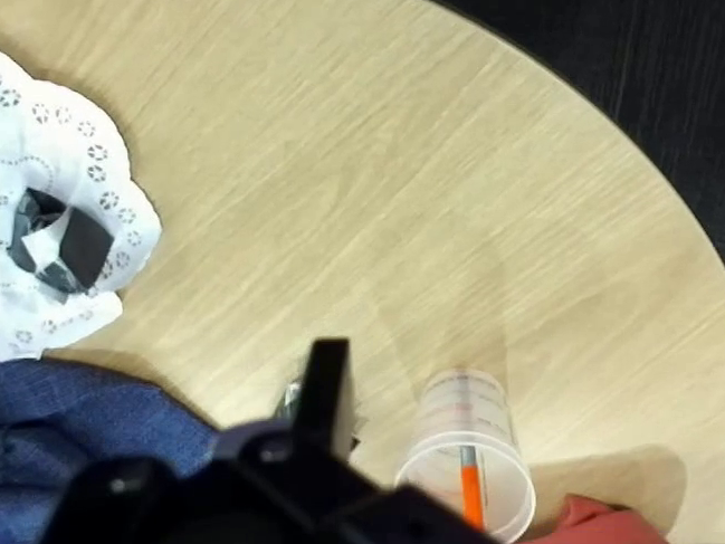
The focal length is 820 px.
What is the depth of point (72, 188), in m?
0.55
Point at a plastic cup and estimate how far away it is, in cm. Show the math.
Location: (466, 403)
Edges: (417, 415), (529, 478)
Span in pixels = sqrt((529 - 417)^2 + (478 - 415)^2) = 129 px
Physical span ≈ 8.8 cm
Distance from the camera = focal length * physical span / span in pixels = 820 * 8.8 / 129 = 55.9 cm
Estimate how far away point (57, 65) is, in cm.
52.0
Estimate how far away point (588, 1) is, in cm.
121.4
